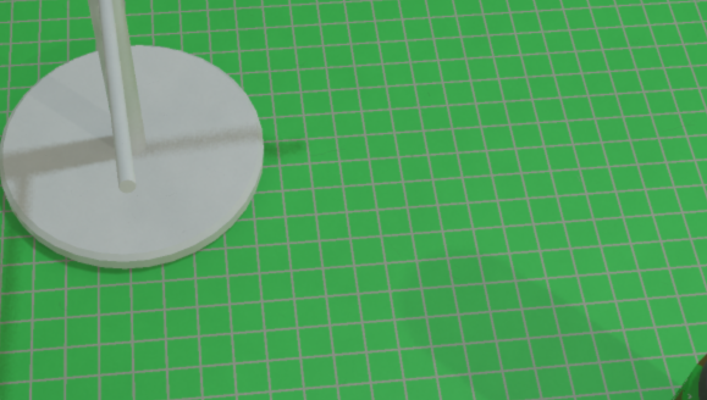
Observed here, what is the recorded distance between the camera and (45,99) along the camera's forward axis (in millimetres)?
695

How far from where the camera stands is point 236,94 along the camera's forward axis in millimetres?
704

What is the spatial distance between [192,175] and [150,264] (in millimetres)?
58

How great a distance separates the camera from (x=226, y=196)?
0.665 meters

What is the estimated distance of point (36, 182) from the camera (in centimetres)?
66.3

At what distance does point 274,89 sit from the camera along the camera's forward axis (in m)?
0.725

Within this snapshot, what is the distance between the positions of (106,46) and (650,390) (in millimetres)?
335

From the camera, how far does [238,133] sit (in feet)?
2.261

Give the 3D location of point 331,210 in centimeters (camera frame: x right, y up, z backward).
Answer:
(-1.3, -0.6, -68.1)

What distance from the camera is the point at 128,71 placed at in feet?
2.020

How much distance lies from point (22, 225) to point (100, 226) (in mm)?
47

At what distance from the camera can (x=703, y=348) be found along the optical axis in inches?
25.48

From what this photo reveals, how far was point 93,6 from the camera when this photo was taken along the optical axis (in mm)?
570

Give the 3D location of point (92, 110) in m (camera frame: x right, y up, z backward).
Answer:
(-0.155, 0.053, -0.692)

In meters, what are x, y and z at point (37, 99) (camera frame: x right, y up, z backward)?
(-0.188, 0.060, -0.694)
